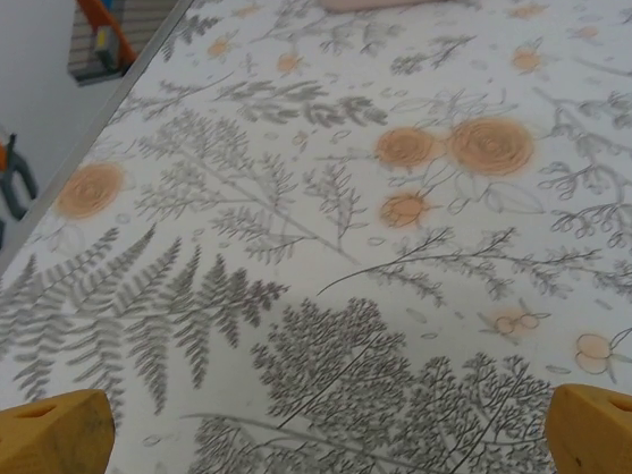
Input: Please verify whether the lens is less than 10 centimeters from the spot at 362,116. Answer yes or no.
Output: No.
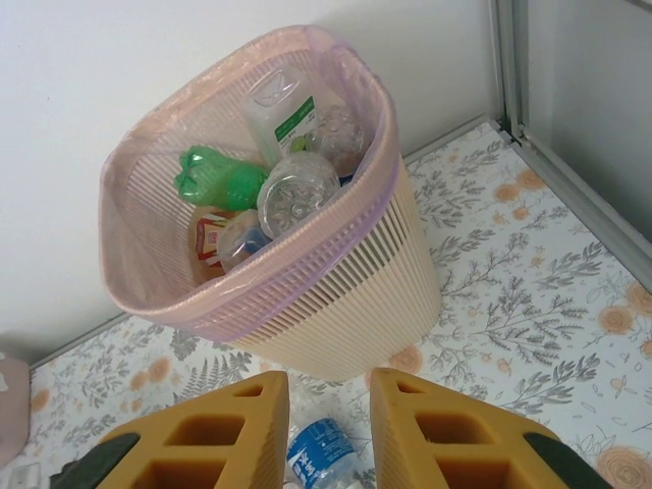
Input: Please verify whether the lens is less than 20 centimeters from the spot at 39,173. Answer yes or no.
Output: No.
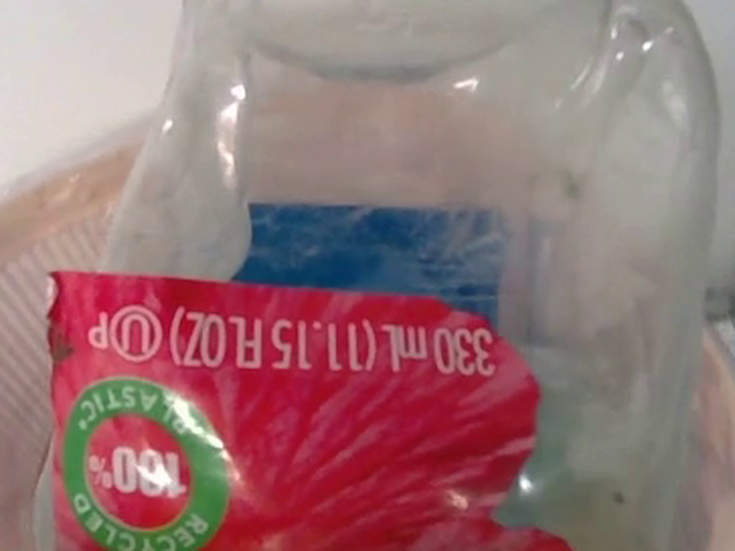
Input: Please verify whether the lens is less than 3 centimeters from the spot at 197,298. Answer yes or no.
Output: No.
